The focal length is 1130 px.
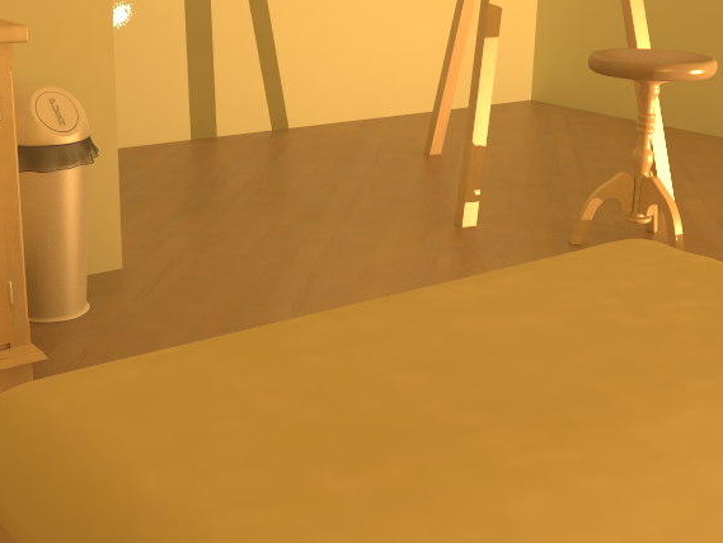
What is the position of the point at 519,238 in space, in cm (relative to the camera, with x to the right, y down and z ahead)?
(47, -10, 334)

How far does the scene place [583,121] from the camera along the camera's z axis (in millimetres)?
5229

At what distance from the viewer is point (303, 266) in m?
3.03

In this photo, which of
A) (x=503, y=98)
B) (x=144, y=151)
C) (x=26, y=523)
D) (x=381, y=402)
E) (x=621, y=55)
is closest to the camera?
(x=26, y=523)

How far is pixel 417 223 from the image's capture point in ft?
11.4

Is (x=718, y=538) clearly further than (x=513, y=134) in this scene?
No

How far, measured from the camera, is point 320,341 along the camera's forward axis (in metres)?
1.36

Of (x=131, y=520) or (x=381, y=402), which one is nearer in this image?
(x=131, y=520)

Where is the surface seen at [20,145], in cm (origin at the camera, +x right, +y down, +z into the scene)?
(-74, -27, 243)

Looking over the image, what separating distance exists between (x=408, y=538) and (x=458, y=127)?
13.7ft

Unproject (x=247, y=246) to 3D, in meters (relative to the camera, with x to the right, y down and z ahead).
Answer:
(-0.32, -0.07, 3.20)

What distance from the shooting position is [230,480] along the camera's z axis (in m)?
1.03

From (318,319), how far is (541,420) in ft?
1.20

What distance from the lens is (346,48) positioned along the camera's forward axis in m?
4.98

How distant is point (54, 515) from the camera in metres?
1.04

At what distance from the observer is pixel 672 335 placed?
4.62 ft

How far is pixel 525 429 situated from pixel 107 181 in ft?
6.42

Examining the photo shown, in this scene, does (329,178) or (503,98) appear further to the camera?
(503,98)

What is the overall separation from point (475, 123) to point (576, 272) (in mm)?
1831

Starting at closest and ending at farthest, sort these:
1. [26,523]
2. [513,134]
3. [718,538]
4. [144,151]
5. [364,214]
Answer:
1. [718,538]
2. [26,523]
3. [364,214]
4. [144,151]
5. [513,134]

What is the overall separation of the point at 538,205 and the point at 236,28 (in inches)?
63.5

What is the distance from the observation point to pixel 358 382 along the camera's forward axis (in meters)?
1.25

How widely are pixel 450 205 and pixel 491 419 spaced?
8.40 feet
